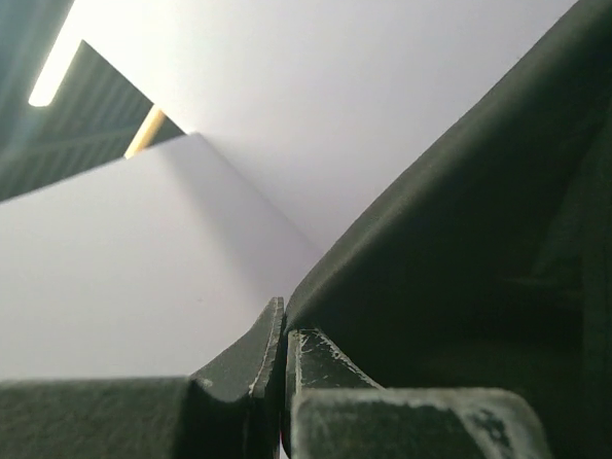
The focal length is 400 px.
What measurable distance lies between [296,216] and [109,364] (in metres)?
0.442

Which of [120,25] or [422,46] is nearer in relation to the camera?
[422,46]

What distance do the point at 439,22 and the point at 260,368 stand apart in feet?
2.017

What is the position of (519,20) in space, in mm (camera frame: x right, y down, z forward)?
(288, -281, 533)

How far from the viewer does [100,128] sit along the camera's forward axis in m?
1.995

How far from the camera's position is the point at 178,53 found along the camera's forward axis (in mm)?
713

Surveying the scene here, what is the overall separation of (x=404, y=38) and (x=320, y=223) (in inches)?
13.11

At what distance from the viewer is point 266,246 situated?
668 millimetres

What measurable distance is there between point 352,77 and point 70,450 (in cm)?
66.0

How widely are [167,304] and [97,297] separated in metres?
0.076

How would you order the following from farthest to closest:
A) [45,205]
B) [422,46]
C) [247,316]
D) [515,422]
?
[422,46] > [247,316] > [45,205] > [515,422]

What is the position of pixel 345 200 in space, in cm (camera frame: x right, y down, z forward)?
(6.9, -5.1, 70.9)

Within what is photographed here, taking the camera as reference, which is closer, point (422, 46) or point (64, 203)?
point (64, 203)

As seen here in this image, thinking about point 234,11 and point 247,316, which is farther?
point 234,11

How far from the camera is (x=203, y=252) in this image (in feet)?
1.836

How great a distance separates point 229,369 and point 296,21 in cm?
65.2

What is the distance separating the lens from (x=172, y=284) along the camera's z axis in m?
0.485

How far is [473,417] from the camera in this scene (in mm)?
31

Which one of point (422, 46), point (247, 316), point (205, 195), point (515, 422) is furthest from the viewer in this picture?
point (205, 195)

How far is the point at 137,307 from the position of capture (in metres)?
0.432

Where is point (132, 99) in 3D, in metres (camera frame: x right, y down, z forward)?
(-0.887, -0.663, 2.052)

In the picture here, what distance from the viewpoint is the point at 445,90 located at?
595 mm

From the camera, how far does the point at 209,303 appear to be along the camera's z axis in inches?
19.85
